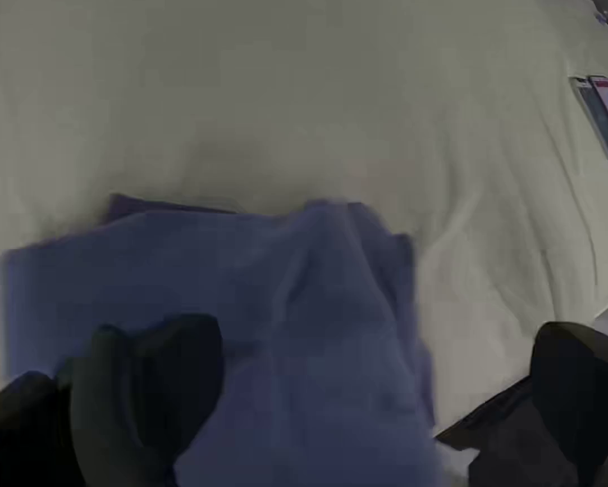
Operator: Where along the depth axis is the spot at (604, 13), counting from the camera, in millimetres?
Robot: 358 millimetres.
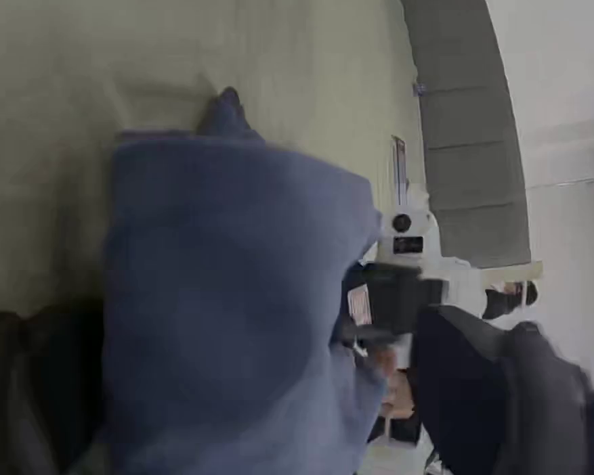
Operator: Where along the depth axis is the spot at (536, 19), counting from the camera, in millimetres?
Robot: 1650 millimetres.
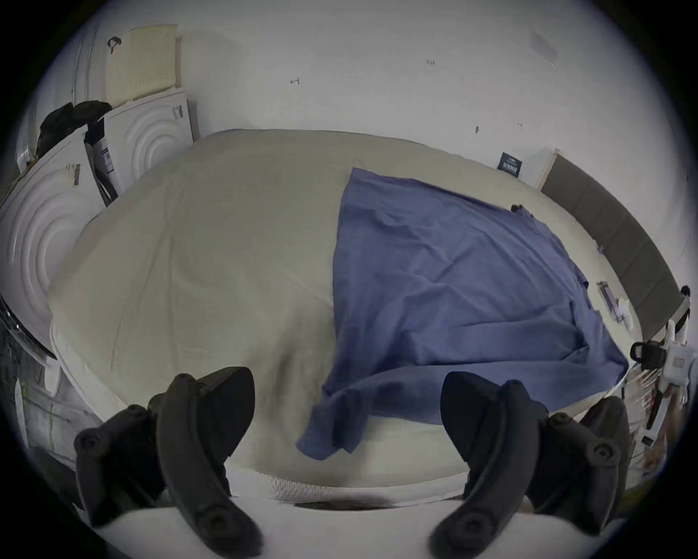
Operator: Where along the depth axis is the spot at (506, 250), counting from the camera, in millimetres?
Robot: 294 millimetres.
